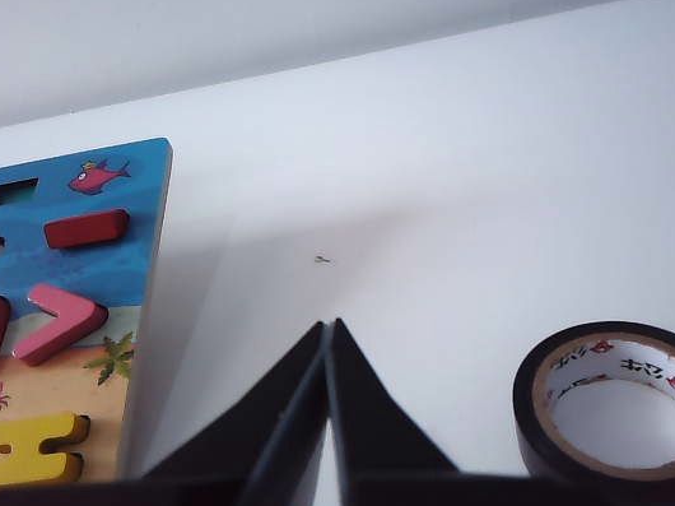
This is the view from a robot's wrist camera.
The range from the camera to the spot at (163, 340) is 10.8 inches.
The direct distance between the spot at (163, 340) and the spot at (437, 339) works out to 5.0 inches.
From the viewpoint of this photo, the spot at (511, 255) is 10.4 inches away.
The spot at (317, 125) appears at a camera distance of 16.7 inches.
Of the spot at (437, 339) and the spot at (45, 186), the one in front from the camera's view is the spot at (437, 339).
